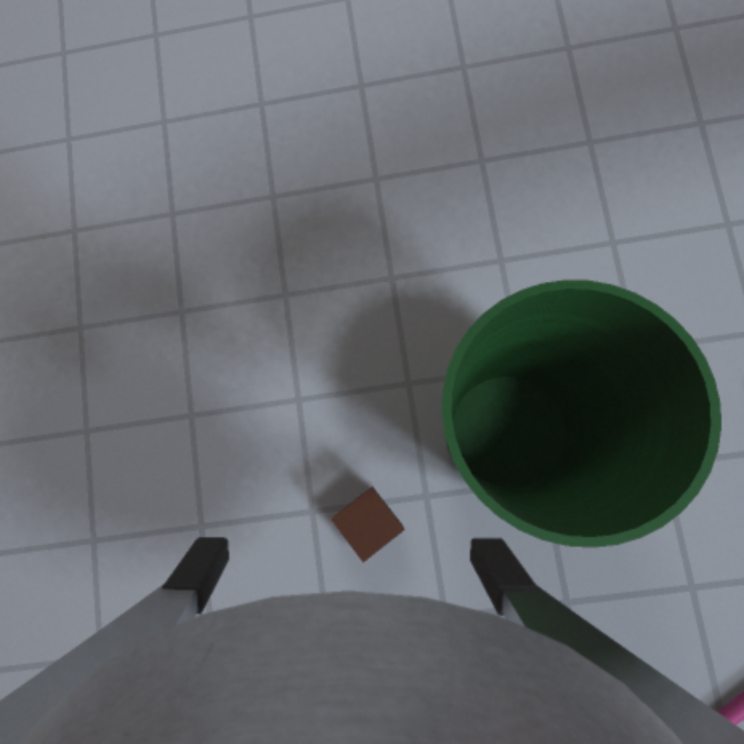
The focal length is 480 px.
how far forward must the claw go to be level with the cup at pixel [581, 412]
About 3 inches along the axis.
Looking at the image, how far left or right of the fingertips is the cup at pixel [581, 412]?
4 inches right, roughly.
what's the side-to-side gap from the fingers to the point at [706, 416]
Just about 4 inches right.
how far the block at pixel [367, 523] from gripper fingers
Estimated at 3 inches.
The point at [555, 287] is the target. How far do I shift sideways and vertically to align?
Move the gripper 3 inches right and 3 inches up.
Tell me how much farther the gripper must advance to line up with the point at [555, 287].
1 inch in the pointing direction.
End effector frame, image vertical: up or down toward the cup at pixel [581, 412]?
Shift up.
